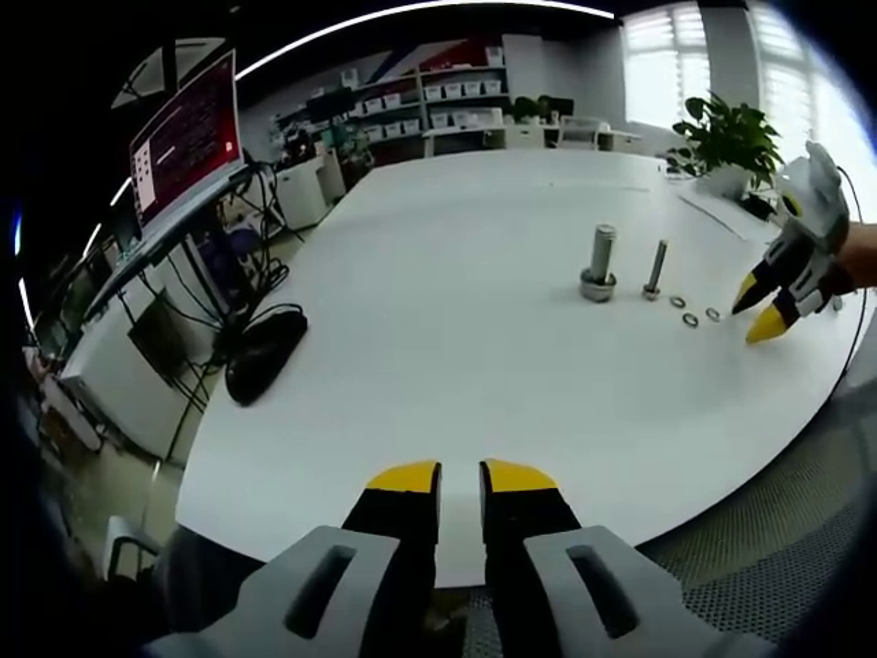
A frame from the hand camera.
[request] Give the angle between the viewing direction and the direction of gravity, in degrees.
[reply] about 48°
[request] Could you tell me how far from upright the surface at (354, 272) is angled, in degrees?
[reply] about 90°
